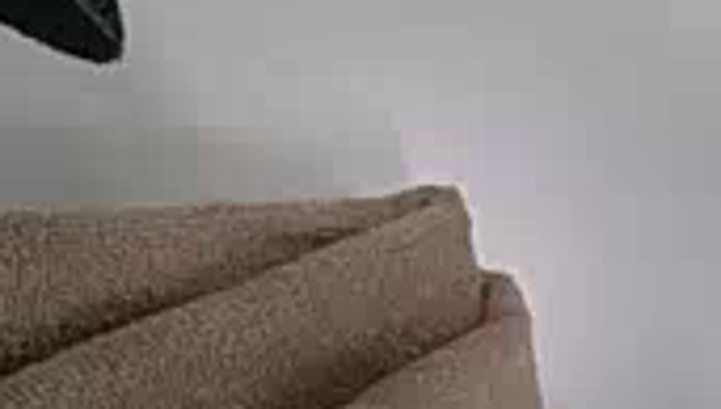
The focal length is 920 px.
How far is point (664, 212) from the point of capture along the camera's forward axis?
40.5 centimetres

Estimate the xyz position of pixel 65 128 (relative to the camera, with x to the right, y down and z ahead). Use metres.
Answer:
(-0.071, -0.018, 0.237)

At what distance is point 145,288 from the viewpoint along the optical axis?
8.78 inches

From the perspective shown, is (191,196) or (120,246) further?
(191,196)

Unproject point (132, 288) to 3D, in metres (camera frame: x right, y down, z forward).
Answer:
(-0.052, 0.020, 0.221)

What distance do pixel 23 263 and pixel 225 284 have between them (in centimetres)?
4.8

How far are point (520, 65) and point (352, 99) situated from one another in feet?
0.278

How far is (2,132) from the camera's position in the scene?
0.747 feet

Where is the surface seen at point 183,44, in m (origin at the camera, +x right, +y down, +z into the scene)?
(-0.046, -0.042, 0.260)

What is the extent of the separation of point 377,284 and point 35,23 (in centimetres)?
11.1

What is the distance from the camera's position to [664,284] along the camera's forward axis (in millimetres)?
401

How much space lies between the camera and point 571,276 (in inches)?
14.13

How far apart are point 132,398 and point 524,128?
0.637 feet

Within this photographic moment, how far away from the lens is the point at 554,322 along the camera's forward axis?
35.0 centimetres

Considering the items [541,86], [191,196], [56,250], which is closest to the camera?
[56,250]

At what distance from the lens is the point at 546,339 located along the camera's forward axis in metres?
0.346

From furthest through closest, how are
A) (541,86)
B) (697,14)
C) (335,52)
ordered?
1. (697,14)
2. (541,86)
3. (335,52)

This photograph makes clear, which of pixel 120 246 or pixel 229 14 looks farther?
pixel 229 14

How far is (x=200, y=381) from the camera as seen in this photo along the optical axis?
22.0 centimetres

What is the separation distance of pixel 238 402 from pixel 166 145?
0.239ft

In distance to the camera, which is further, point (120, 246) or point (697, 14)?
point (697, 14)

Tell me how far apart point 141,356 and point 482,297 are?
112 millimetres

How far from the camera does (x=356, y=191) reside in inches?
11.54
